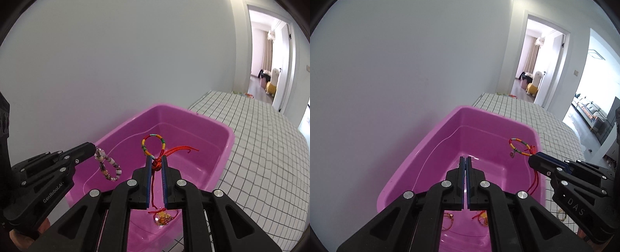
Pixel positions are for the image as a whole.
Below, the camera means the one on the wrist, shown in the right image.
the tub at pixel (433, 155) vs the white wall at pixel (386, 66) depth delta: 12.5 centimetres.
sensor-to-surface at (550, 84) distance: 179.5 centimetres.
the surface at (523, 96) depth (from camera): 322.6 centimetres.
farther object (the surface at (554, 60) | the surface at (558, 146)): The surface at (554, 60).
line length the tub at pixel (433, 155) to the white wall at pixel (386, 66): 20.9 centimetres.
